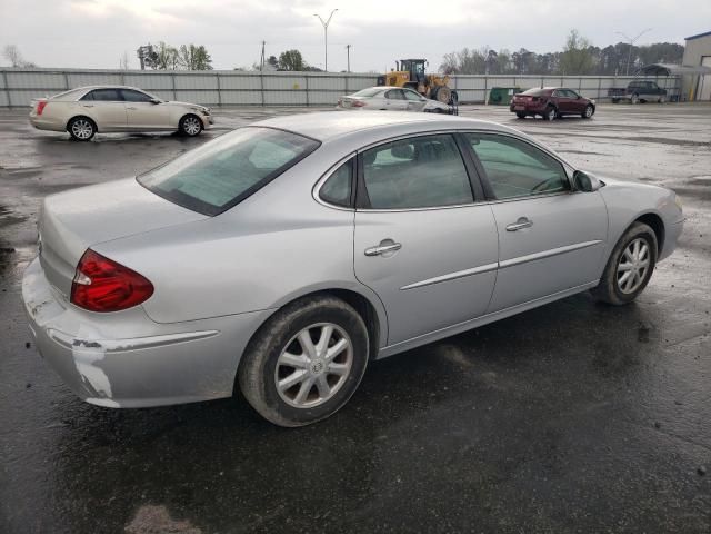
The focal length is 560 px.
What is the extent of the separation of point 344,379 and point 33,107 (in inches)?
637

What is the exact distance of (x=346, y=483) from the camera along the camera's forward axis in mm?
2506

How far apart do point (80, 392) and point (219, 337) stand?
2.14ft

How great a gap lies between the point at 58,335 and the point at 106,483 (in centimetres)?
69

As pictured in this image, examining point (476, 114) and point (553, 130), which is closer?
point (553, 130)

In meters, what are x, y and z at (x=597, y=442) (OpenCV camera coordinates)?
(1.22, 0.88, 2.81)

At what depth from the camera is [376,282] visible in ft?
9.56

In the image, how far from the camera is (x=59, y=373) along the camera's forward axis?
99.5 inches

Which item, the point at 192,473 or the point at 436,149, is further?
the point at 436,149

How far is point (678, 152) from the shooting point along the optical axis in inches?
579

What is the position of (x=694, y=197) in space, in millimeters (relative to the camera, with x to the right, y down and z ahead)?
(5385, -1102, 8852)

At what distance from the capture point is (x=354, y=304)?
9.83 feet

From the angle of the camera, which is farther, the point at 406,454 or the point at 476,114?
the point at 476,114

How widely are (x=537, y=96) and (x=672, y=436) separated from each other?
2676cm

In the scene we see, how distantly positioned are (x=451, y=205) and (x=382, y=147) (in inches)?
21.1

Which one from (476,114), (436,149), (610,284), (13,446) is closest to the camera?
(13,446)

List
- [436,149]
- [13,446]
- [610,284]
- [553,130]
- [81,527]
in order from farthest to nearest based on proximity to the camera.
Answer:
[553,130], [610,284], [436,149], [13,446], [81,527]

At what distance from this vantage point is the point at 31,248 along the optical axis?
18.8 ft

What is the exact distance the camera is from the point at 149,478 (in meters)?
2.50

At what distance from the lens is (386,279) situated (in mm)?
2949

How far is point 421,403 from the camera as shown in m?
3.15

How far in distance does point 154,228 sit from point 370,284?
1086mm

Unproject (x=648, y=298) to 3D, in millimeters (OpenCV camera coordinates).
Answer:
(2492, 270, 4750)
